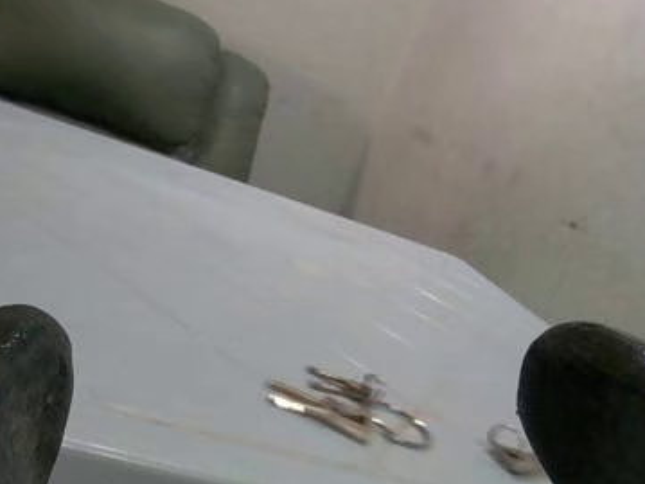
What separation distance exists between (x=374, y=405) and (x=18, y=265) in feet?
0.781

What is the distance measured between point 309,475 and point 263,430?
5.1 centimetres

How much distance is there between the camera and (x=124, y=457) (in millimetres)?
277

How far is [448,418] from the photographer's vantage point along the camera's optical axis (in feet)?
1.634

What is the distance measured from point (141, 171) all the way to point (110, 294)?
0.412 meters

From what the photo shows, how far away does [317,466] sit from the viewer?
338 millimetres

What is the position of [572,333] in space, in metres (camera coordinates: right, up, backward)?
(0.032, -0.012, -0.097)

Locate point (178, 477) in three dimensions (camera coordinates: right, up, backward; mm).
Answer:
(-57, -94, -282)

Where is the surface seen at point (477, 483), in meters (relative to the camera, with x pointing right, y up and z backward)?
(0.085, -0.133, -0.406)

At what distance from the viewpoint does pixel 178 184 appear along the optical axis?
86.2 cm

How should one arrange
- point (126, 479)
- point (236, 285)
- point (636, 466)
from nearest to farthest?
point (636, 466), point (126, 479), point (236, 285)

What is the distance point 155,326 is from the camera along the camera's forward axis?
44.0 cm

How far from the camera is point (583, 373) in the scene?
0.091m

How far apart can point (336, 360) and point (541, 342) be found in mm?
420

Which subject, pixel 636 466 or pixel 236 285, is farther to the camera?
pixel 236 285

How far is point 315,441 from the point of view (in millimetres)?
375

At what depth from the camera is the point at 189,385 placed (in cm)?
38.3

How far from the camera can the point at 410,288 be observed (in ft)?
2.735

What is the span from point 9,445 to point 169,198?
72.8cm

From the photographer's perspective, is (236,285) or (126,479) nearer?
(126,479)

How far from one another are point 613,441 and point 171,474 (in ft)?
0.747

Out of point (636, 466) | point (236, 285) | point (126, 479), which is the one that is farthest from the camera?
point (236, 285)
